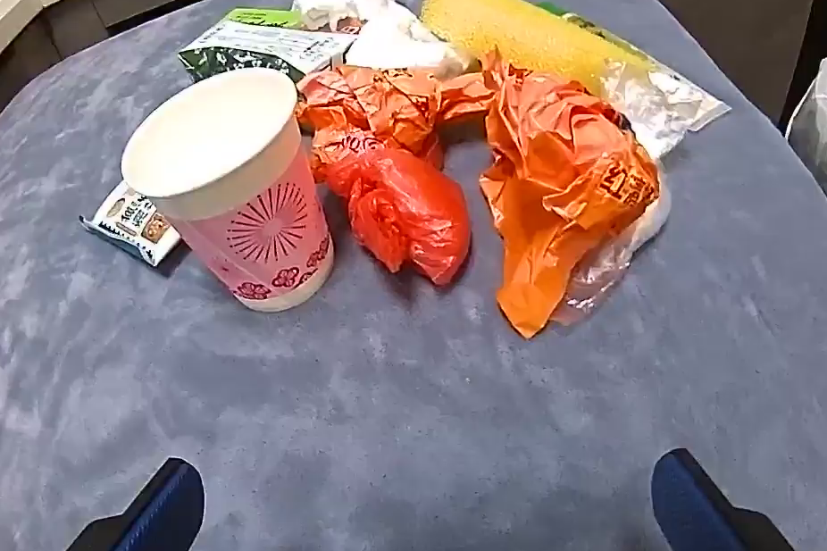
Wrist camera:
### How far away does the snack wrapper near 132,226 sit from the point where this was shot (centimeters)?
26.5 centimeters

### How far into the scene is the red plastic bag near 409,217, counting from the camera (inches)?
8.2 inches

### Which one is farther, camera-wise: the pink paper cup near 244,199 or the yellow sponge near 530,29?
the yellow sponge

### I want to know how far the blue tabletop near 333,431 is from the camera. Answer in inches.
7.6 inches

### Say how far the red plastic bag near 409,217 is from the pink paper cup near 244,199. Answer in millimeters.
64 millimeters

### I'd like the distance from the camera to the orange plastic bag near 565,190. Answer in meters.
0.166 meters

